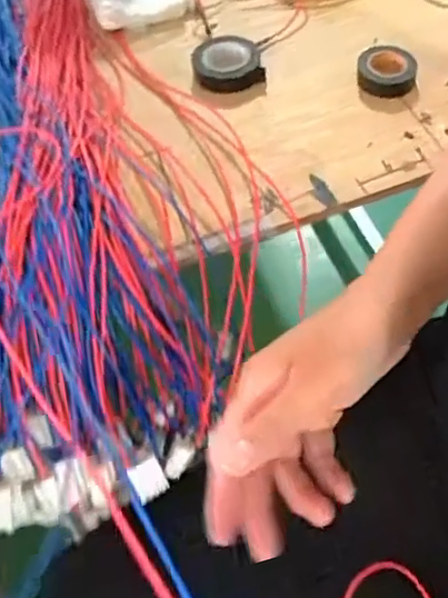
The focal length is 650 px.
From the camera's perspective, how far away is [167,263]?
0.473 metres

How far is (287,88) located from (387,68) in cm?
9.1

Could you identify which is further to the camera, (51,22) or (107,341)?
(51,22)

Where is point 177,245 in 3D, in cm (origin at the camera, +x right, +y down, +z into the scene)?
(-3.3, -4.1, 48.2)

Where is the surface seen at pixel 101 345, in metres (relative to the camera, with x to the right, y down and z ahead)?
(-0.079, 0.028, 0.458)

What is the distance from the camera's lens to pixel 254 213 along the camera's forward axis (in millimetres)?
489

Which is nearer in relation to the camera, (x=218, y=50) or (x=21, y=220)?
(x=21, y=220)

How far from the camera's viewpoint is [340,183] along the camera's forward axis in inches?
19.48

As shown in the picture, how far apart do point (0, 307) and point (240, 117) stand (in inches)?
9.52

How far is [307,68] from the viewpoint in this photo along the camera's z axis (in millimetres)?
563

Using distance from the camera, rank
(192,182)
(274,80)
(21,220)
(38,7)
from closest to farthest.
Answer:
(21,220)
(192,182)
(274,80)
(38,7)

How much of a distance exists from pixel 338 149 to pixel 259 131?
7.0 centimetres

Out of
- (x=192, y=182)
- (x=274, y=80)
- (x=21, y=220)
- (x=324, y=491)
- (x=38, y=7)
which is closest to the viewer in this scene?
(x=324, y=491)

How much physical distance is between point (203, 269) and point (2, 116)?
0.723ft

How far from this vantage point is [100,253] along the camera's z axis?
472 mm

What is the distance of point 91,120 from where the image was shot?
0.543 meters

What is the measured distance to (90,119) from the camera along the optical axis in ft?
1.787

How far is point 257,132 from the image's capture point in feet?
1.751

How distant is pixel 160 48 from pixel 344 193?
0.818 feet

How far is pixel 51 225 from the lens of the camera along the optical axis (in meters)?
0.454

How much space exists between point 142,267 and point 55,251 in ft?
0.196

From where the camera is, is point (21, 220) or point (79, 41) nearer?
point (21, 220)

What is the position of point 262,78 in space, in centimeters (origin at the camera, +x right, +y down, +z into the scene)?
(3.4, -19.7, 55.8)
